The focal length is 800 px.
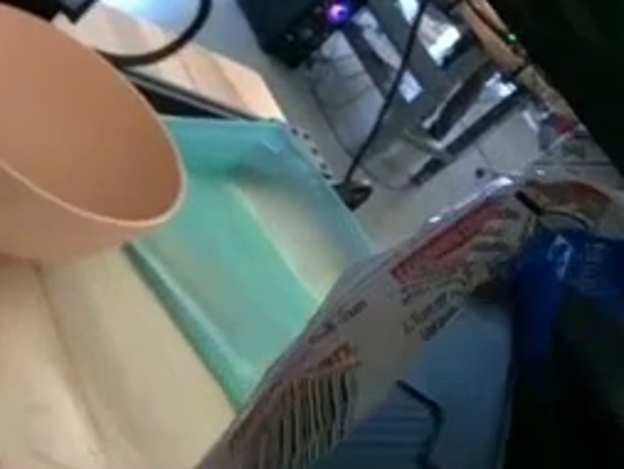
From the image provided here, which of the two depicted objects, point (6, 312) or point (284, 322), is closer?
point (6, 312)

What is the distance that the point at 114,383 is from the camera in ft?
1.49

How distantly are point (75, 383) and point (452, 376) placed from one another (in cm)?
38.5

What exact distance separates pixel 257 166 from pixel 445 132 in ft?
10.84

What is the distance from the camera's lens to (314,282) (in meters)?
0.68

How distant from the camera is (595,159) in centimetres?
12.0

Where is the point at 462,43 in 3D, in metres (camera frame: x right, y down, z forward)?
(0.701, -0.891, 3.655)

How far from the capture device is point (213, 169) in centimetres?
65.9

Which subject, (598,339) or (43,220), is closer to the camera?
(598,339)

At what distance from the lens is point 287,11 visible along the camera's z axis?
3716 millimetres

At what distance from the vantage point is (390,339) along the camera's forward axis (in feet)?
0.35

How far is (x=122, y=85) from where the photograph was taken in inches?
19.91

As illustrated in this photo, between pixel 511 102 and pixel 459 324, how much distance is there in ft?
12.80

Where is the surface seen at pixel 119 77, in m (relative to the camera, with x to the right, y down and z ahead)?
(-0.112, -0.094, 0.505)

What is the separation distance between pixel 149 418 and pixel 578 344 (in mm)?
399

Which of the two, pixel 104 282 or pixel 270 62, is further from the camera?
pixel 270 62

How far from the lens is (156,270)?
53.1cm

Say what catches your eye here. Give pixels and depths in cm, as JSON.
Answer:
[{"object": "bowl", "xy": [35, 129], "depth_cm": 49.7}]
